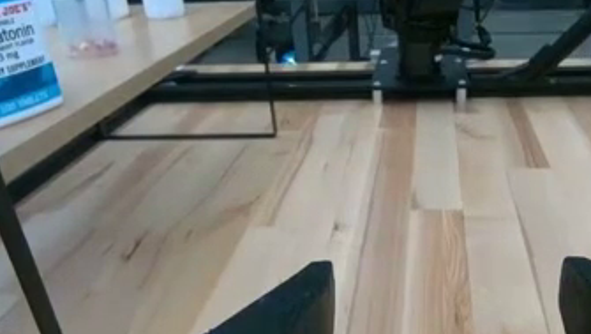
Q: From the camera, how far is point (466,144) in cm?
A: The depth is 59.1 centimeters.
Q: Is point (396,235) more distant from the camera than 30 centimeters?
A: yes
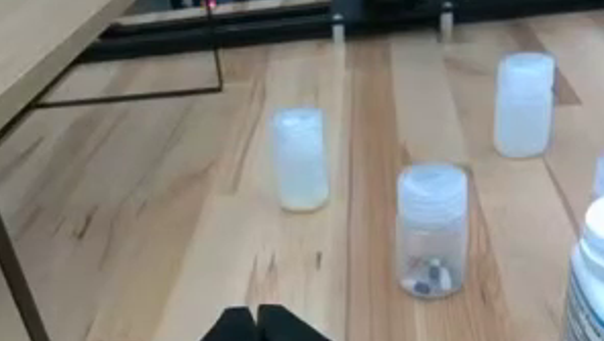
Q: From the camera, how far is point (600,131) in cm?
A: The depth is 49.4 centimeters.
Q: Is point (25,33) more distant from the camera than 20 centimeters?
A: yes
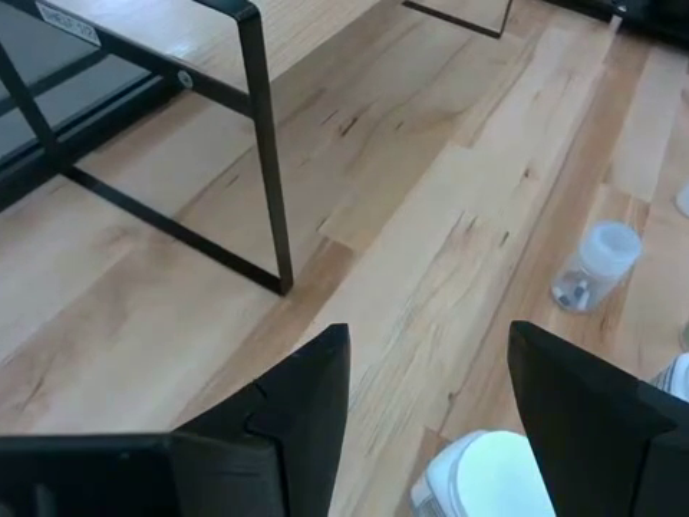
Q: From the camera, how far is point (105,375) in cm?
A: The depth is 27.6 centimeters.
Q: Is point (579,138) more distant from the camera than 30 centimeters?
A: yes
